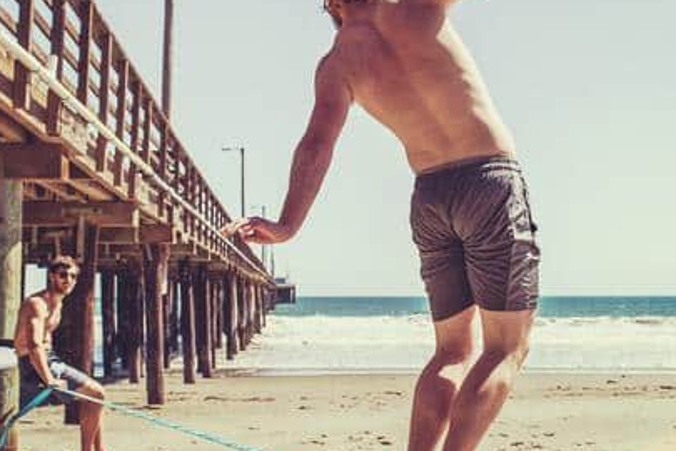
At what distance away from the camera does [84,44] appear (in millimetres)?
9325

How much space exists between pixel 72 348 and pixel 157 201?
7.36 feet

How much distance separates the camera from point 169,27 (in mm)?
18542

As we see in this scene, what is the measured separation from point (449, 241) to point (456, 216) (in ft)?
0.46

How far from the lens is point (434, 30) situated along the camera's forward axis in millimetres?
3084

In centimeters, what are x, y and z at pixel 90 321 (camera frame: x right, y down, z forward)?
(-288, 112, 1257)

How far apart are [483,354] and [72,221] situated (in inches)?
403

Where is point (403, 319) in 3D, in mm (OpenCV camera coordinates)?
(4377, 6366, 74005)

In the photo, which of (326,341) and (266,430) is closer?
(266,430)

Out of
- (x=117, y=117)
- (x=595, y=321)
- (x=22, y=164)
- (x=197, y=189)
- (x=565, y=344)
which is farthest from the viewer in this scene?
(x=595, y=321)

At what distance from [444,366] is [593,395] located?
15437mm

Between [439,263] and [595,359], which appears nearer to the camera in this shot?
[439,263]

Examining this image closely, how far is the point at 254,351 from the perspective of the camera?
129 feet

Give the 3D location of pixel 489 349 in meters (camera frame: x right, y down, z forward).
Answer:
(0.44, 0.36, 3.18)

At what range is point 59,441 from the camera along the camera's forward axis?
1126 centimetres

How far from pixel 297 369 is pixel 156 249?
39.5 ft

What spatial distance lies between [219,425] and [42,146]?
5476mm

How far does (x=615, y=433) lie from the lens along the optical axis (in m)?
12.6

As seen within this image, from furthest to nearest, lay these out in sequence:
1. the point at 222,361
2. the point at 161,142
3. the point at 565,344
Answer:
the point at 565,344, the point at 222,361, the point at 161,142

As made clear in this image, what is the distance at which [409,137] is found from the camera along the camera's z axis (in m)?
3.19

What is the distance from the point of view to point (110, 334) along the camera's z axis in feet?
87.7

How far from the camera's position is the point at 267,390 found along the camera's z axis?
1954cm
